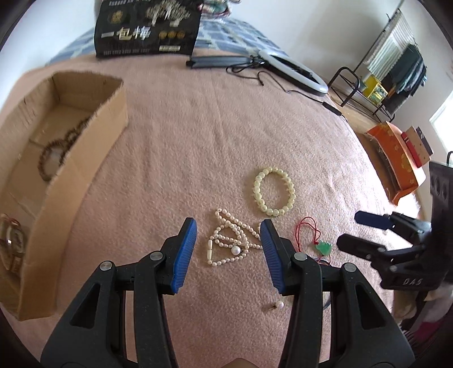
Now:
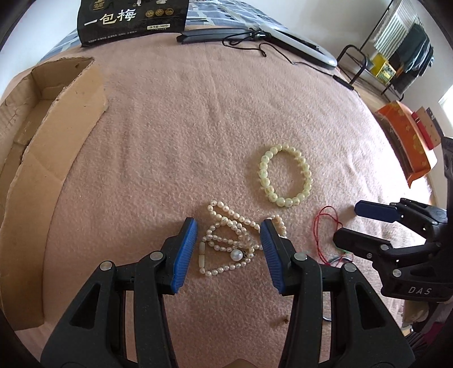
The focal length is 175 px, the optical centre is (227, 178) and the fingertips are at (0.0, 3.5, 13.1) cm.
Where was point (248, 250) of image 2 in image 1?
[244, 247]
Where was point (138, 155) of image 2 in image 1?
[158, 169]
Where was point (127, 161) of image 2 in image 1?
[149, 173]
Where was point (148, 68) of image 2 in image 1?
[162, 90]
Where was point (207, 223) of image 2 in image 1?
[214, 225]
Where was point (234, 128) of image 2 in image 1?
[235, 152]
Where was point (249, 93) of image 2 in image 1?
[247, 122]
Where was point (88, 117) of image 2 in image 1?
[114, 132]
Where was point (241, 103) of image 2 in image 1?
[241, 131]
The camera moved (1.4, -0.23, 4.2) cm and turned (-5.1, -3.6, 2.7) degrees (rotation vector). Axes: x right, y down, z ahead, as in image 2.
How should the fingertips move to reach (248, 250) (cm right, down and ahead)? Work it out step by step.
Match in image 1: (244, 247)
Lens distortion: small
Without the rotation = (244, 247) rotated by (5.1, 3.6, -2.7) degrees = (257, 229)
Disparity in y = 229 - 250 = -21 px
Pixels from centre = 229 - 178 = 51 px
Depth = (focal length * move down - pixels from centre * move ahead) / disparity = (175 * (-0.23) - 51 * 4.2) / (-21) = (-40.25 - 214.2) / (-21) = -254.45 / (-21) = 12.1 cm
Right of the camera ≈ 1.5 cm
Down from the camera ≈ 5.3 cm
Offset = (right, down, depth) - fingertips = (1.5, 5.3, 12.1) - (0.0, 3.5, 13.1) = (1.5, 1.8, -1.0) cm
Between the fingers? maybe
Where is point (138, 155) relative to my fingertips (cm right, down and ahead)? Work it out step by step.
Match in image 1: (158, 169)
Lens distortion: too large to triangulate
Estimated depth ≈ 13.4 cm
Right of the camera ≈ -7.6 cm
Down from the camera ≈ -1.9 cm
Offset = (right, down, depth) - fingertips = (-7.6, -1.9, 13.4) - (0.0, 3.5, 13.1) = (-7.6, -5.4, 0.3) cm
Between the fingers? no
